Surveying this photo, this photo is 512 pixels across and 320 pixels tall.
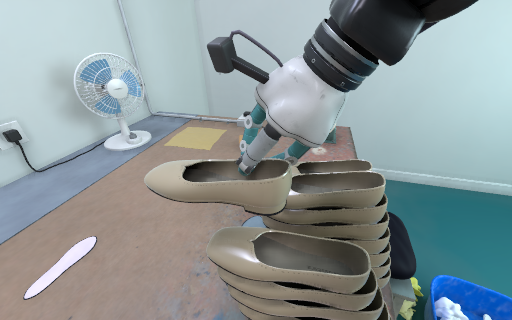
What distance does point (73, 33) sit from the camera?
0.920 meters

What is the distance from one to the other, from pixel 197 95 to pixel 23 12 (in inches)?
47.31

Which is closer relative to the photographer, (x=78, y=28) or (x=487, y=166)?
(x=78, y=28)

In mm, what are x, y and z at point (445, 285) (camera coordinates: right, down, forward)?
(937, 620, 1049)

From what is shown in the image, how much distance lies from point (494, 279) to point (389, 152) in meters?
1.019

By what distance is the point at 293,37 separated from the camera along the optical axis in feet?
5.372

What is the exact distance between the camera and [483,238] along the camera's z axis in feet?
4.643

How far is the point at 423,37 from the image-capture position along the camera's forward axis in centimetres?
142.9

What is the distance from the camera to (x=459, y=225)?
1512 millimetres

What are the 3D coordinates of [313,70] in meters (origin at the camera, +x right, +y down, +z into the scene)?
(0.047, -0.074, 0.175)

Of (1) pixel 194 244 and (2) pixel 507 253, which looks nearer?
(1) pixel 194 244

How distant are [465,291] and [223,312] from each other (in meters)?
1.281

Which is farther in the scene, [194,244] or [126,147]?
[126,147]

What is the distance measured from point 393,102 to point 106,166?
193.5 centimetres

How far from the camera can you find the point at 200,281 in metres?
0.459

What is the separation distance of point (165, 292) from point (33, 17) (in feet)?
3.561

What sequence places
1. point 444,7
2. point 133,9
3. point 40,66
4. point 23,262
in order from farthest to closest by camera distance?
1. point 133,9
2. point 40,66
3. point 23,262
4. point 444,7

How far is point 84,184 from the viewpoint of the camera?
0.764 metres

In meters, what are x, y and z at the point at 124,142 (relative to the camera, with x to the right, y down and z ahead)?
(-0.618, -0.082, 0.997)

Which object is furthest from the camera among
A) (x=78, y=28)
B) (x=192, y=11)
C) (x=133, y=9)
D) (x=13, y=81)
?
(x=192, y=11)

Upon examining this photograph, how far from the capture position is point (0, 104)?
28.94 inches

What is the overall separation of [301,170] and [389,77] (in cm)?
154.3

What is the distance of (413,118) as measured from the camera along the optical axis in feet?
5.542
